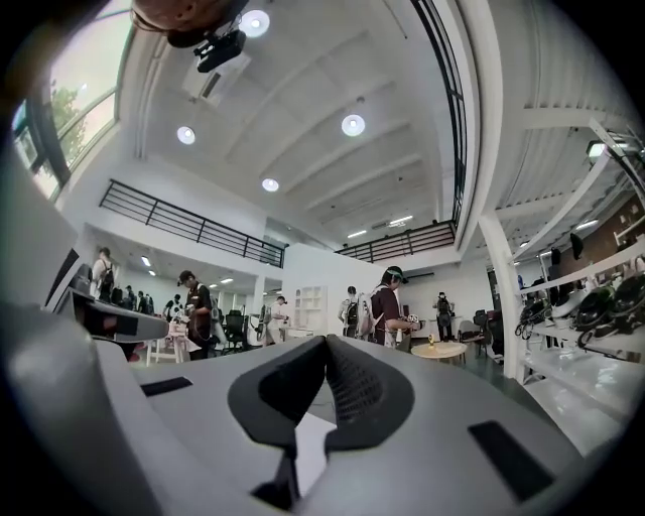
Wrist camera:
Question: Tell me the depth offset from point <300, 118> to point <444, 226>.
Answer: 2.7 ft

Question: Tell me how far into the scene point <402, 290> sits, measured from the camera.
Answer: 19.0 ft

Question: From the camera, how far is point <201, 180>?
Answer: 13.6 ft

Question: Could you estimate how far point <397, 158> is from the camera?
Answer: 17.2 ft

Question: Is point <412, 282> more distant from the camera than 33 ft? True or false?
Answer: false

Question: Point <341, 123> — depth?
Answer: 13.5 ft

